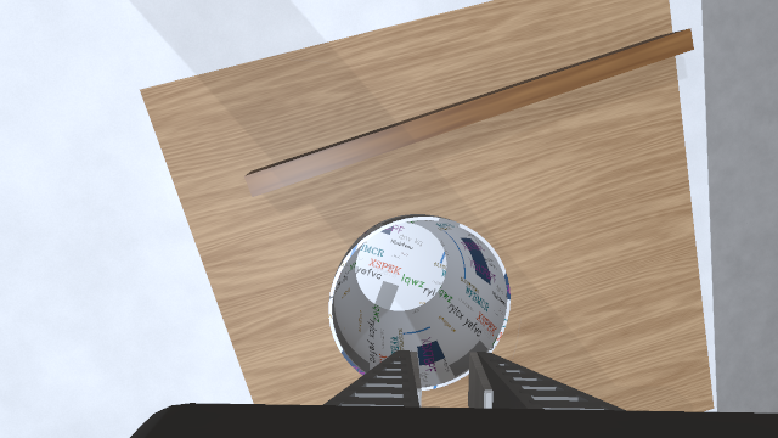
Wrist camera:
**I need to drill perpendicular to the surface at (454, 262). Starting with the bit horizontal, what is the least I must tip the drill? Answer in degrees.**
18

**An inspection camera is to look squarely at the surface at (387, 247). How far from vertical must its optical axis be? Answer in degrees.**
0

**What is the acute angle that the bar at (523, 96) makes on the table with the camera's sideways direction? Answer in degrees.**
18

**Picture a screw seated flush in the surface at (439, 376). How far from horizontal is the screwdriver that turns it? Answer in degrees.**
7

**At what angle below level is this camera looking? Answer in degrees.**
76

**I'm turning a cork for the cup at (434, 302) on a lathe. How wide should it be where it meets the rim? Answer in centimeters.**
8.5

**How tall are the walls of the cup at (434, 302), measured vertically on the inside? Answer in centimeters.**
6.2

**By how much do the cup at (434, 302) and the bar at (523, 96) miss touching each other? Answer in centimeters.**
3.3

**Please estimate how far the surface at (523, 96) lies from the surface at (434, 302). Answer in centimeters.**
12.8

